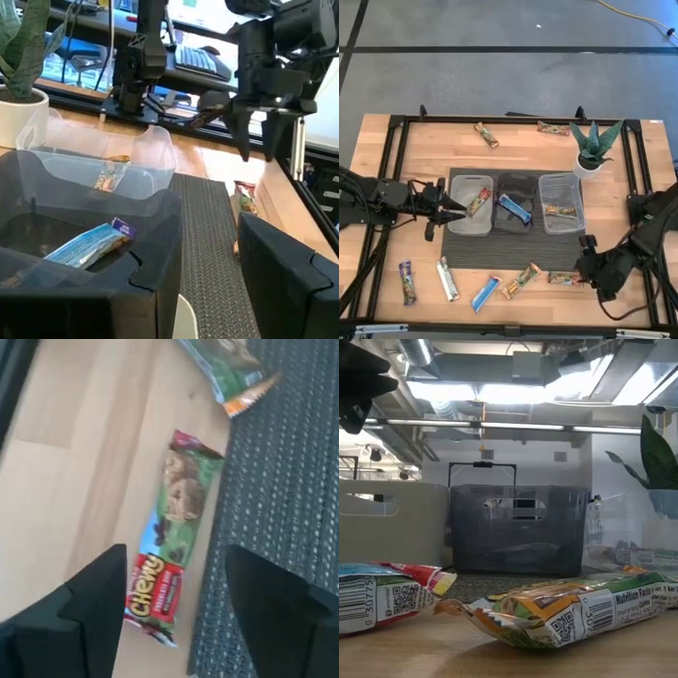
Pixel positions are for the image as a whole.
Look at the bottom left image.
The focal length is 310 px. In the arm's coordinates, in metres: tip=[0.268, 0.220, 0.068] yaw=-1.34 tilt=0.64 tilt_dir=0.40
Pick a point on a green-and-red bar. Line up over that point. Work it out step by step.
Green-and-red bar: at (173, 536)
Where the gripper would land: (188, 571)
Gap right in the image ≈ -0.007 m
Gap up in the image ≈ 0.019 m
Image right, in the arm's axes = (cos(yaw), sin(yaw)) = (cos(-1.34), sin(-1.34)) = (0.229, -0.973)
Image up, in the arm's axes = (-sin(yaw), cos(yaw)) = (0.973, 0.229)
Move = gap right · image right + gap up · image up = -0.007 · (0.229, -0.973) + 0.019 · (0.973, 0.229) = (0.017, 0.011) m
Target = tip + move = (0.268, 0.220) + (0.017, 0.011) = (0.285, 0.231) m
Distance to move = √(0.017² + 0.011²) = 0.02025 m
Lined up already (within 0.02 m)? 0.02025 ≥ 0.02, so no
